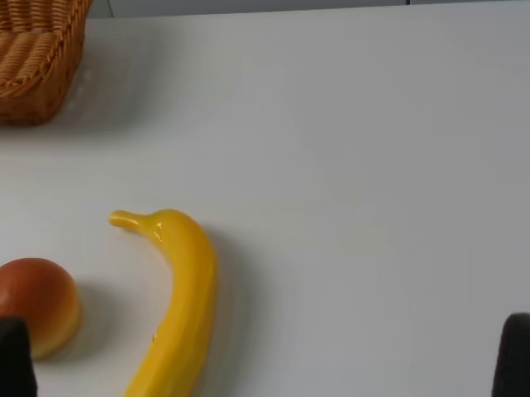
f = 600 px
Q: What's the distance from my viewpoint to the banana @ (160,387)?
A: ~35.6 centimetres
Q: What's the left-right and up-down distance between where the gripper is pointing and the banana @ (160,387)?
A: left by 4.5 centimetres and down by 17.6 centimetres
